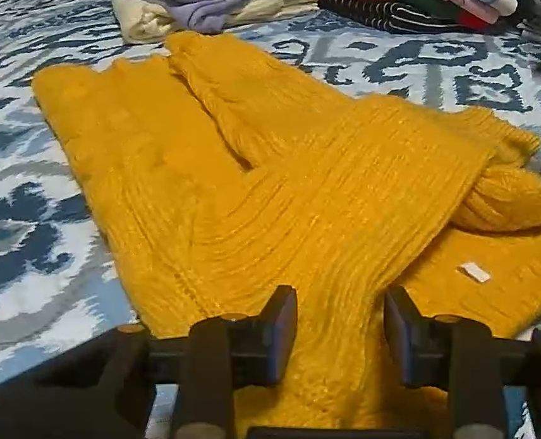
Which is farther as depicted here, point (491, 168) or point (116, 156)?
point (116, 156)

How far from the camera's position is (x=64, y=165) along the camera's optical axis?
27.5 cm

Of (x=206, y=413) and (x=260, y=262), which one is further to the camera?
(x=260, y=262)

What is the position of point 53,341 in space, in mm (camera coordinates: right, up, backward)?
(-89, -49, -173)

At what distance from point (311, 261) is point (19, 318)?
12.7cm

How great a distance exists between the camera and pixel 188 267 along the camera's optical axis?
0.609ft

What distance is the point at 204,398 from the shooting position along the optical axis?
7.4cm

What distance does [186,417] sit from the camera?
0.069 m

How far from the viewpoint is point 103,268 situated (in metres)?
0.208

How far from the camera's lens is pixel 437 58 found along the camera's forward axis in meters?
0.447

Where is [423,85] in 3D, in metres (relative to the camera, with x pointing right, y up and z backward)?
(0.127, 0.113, -0.373)

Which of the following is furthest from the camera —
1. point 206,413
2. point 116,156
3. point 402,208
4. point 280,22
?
point 280,22

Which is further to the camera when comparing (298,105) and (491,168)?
(298,105)

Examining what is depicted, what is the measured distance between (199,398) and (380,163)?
0.146 meters

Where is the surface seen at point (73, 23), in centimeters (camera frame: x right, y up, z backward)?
(-27.6, 25.6, -56.4)

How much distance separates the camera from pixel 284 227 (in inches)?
7.48

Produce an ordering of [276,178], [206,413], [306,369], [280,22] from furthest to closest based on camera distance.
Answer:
[280,22] → [276,178] → [306,369] → [206,413]

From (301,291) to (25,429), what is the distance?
0.121 meters

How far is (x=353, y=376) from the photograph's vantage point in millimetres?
146

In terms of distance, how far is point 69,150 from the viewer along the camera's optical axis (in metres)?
0.268

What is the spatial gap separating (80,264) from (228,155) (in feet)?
0.335

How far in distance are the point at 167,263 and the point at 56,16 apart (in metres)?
0.629

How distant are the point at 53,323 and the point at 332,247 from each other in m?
0.120
